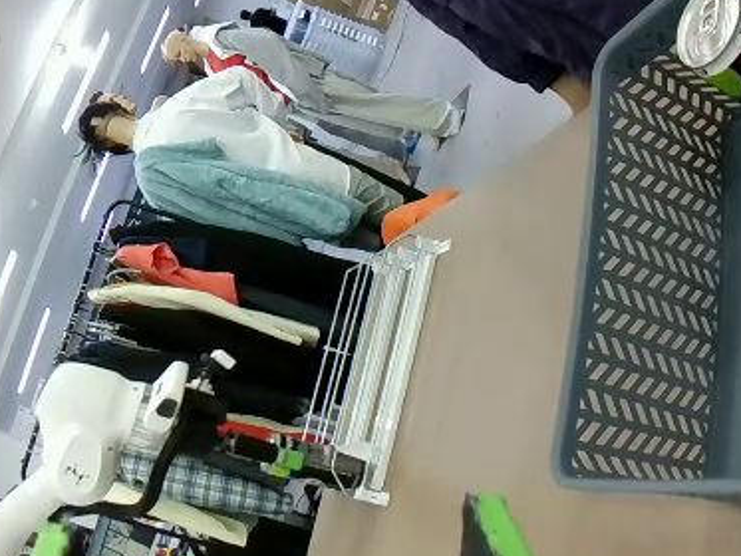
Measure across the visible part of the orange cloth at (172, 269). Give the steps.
True span: about 35.7 cm
Edges: (121, 246), (237, 299)
Span in the image = sqrt((237 - 121)^2 + (299 - 246)^2) = 128 px
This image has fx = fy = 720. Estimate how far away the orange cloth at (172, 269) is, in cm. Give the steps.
Distance = focal length * true span / span in the image = 720 * 35.7 / 128 = 200.8 cm
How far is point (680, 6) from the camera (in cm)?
40.2
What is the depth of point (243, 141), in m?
2.222
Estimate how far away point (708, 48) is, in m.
0.332
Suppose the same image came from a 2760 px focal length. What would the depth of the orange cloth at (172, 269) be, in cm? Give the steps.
Distance = focal length * true span / span in the image = 2760 * 35.7 / 128 = 769.8 cm
